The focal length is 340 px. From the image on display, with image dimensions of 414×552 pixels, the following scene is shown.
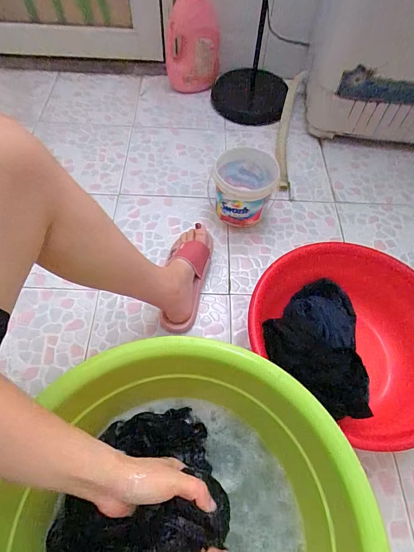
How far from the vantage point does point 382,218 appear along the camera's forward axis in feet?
2.892

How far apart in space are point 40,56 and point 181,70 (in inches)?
17.59

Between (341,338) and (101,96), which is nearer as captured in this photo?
(341,338)

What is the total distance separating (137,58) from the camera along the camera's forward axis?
103.7 centimetres

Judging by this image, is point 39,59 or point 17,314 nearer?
point 17,314

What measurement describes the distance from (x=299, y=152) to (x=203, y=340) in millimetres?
734

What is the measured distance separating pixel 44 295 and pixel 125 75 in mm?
728

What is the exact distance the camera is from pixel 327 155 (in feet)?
3.306

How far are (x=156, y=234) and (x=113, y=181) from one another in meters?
0.200

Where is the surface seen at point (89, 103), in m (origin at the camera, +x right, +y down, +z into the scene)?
(-0.356, -0.522, 1.027)

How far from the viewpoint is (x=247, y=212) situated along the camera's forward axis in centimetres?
81.0

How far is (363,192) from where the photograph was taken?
935 mm

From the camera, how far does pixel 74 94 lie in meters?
1.035

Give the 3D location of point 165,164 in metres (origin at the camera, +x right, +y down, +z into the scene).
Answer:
(-0.117, -0.316, 0.962)

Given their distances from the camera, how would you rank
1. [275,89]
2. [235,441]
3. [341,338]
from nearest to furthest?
[235,441] → [341,338] → [275,89]

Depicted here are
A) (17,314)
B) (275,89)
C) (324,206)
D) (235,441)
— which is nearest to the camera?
(235,441)

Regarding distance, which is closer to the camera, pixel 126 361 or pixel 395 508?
pixel 126 361

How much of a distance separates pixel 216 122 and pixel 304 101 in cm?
28.3

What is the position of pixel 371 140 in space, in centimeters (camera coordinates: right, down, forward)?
(49.2, -40.5, 101.8)

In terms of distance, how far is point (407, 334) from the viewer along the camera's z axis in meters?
0.613

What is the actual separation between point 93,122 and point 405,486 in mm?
1149

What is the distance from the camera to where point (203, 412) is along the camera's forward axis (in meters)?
0.590

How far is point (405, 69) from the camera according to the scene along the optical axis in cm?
81.8
